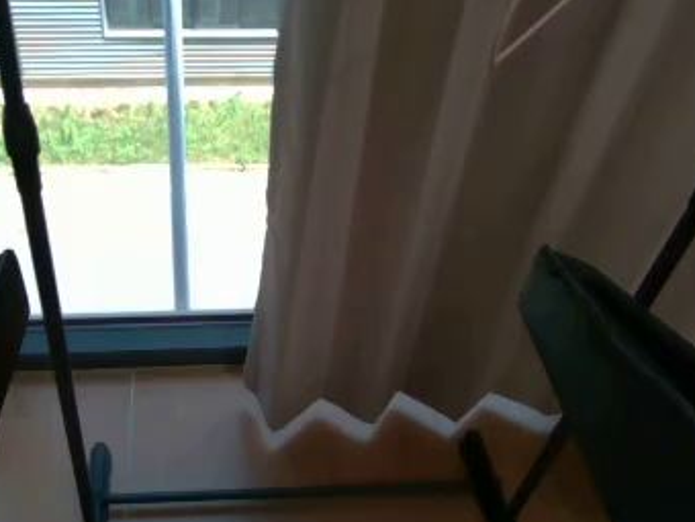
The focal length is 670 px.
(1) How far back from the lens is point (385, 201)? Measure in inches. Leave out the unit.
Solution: 41.8
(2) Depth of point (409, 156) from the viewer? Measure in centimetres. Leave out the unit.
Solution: 100.0
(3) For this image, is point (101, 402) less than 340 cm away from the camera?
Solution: yes
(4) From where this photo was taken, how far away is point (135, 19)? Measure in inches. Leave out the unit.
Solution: 43.8
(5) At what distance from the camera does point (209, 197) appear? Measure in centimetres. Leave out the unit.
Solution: 136.3
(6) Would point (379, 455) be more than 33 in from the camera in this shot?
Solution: yes
